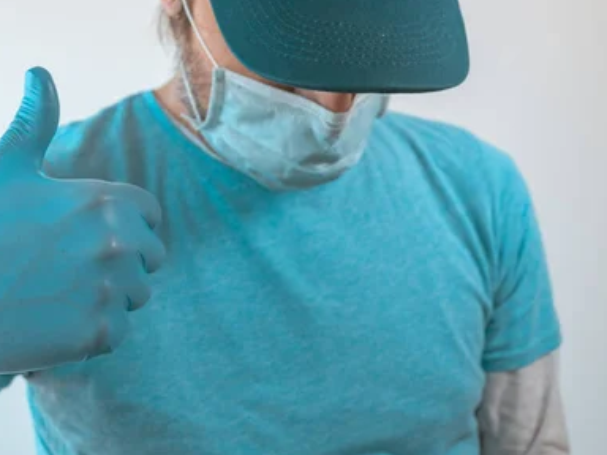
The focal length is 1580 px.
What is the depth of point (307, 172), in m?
1.13
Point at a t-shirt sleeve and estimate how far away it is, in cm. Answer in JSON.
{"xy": [519, 282], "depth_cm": 122.4}
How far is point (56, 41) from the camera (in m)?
1.62
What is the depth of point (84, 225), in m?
0.97
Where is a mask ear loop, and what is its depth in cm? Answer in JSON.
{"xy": [204, 48], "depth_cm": 112.4}
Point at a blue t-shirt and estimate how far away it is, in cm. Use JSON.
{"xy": [285, 359], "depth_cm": 114.3}
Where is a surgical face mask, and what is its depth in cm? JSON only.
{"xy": [277, 127], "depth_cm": 110.8}
